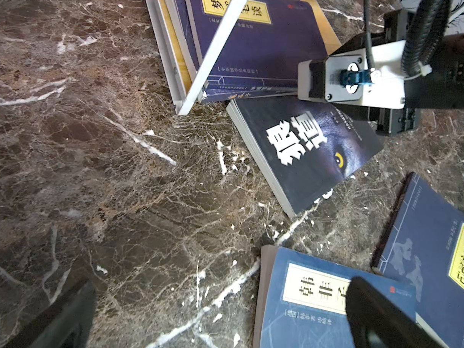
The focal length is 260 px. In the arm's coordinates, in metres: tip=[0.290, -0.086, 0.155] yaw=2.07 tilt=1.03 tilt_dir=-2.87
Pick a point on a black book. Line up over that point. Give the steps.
Black book: pixel (306, 150)
Where the gripper would land: (156, 299)
Error right in the image ≈ 0.169 m
Error up in the image ≈ 0.152 m
Image right, in the arm's axes = (cos(yaw), sin(yaw)) = (cos(2.07), sin(2.07)) = (-0.479, 0.878)
Image up, in the arm's axes = (-sin(yaw), cos(yaw)) = (-0.878, -0.479)
Move = error right × image right + error up × image up = 0.169 × (-0.479, 0.878) + 0.152 × (-0.878, -0.479) = (-0.214, 0.076) m
Goal = tip + move = (0.290, -0.086) + (-0.214, 0.076) = (0.076, -0.010) m
Distance to move = √((-0.214)² + 0.076²) = 0.227 m
Already lined up (within 0.02 m)? 0.227 ≥ 0.02, so no
